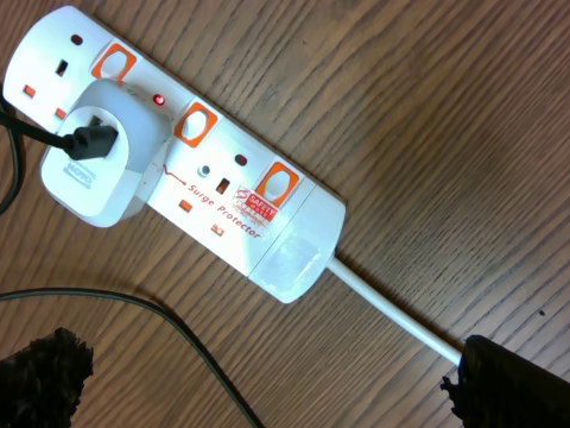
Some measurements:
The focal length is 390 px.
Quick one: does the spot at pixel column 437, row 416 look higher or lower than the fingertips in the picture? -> Lower.
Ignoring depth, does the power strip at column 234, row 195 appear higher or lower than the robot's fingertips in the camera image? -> Higher.
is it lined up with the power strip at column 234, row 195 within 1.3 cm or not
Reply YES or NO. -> NO.
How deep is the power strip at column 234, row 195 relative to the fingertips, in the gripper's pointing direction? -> 12.1 cm.
